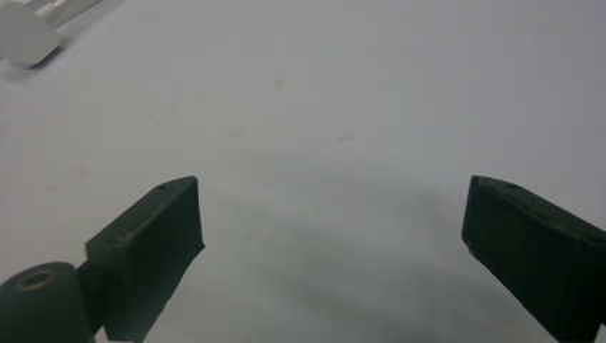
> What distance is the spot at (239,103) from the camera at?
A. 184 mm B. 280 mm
A
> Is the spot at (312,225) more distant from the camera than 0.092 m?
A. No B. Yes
B
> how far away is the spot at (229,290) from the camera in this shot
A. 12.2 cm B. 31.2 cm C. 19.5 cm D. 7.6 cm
A
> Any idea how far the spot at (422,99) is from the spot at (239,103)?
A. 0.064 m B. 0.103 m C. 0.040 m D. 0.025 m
B
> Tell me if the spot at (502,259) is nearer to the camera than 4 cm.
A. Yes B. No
B
